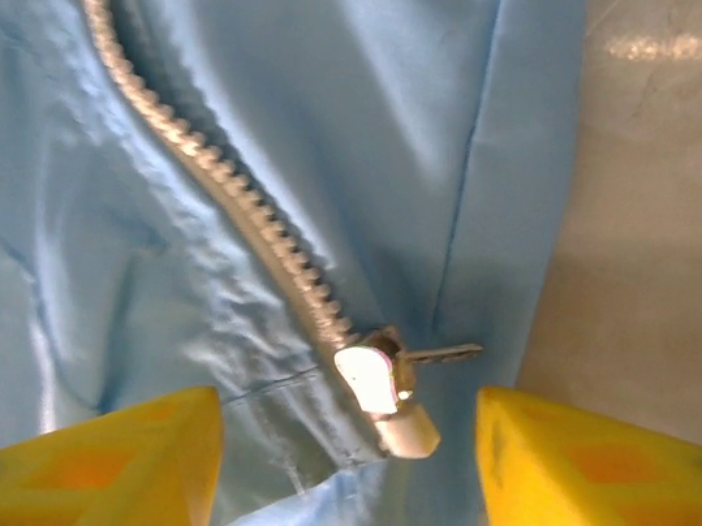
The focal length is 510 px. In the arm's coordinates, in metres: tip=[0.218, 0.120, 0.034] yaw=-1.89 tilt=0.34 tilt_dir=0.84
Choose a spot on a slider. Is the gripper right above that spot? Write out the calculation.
Slider: pixel (374, 379)
Where the gripper would land: (355, 397)
Error right in the picture ≈ 0.004 m
Error up in the picture ≈ 0.004 m
Picture right, in the arm's axes = (cos(yaw), sin(yaw)) = (cos(-1.89), sin(-1.89)) = (-0.314, -0.949)
Picture up, in the arm's axes = (-sin(yaw), cos(yaw)) = (0.949, -0.314)
Move = error right × picture right + error up × picture up = 0.004 × (-0.314, -0.949) + 0.004 × (0.949, -0.314) = (0.003, -0.005) m
Goal = tip + move = (0.218, 0.120) + (0.003, -0.005) = (0.221, 0.115) m
Length of the move = √(0.003² + (-0.005)²) = 0.006 m
Lined up (within 0.02 m)? 0.006 < 0.02, so yes
